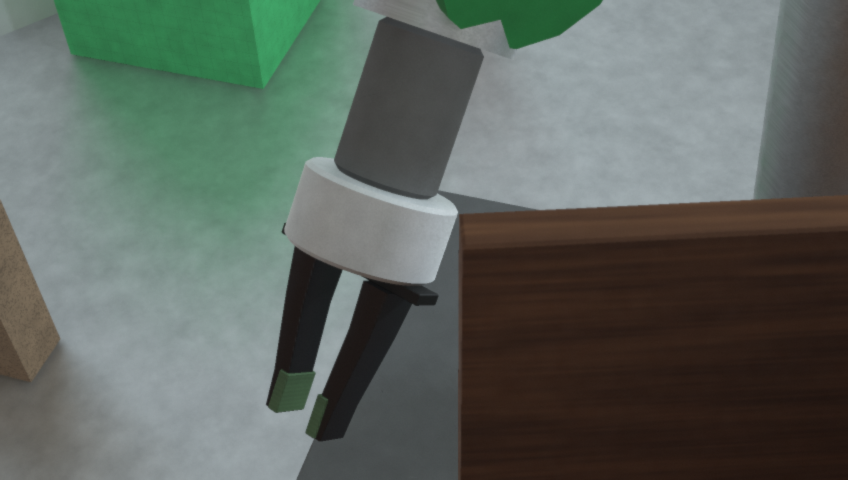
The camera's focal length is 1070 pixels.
[request] Depth reading at point (561, 287)? No need to be exact. Say it as you would aloud.
[reply] three hundred nine millimetres
[request] what is distance of point (775, 26) to the camera
No need to be exact. Say it as you would aloud.
[reply] two thousand six hundred seventy millimetres
[request] Checking: how far is point (702, 448) from my camera right now? No need to be exact. Say it as you would aloud.
[reply] three hundred seventy-five millimetres
[request] Tell me the distance between the camera and point (419, 99). No need to be exact. Say it as you would aloud.
[reply] four hundred eighty-eight millimetres
[request] Estimate, in the real 3D scene, the distance from point (702, 448) to point (774, 99). No need to be exact. Say it as you would aloud.
[reply] two hundred sixty-five millimetres
[request] Is point (533, 131) less than 1000 millimetres away from where the picture was taken?
[reply] no
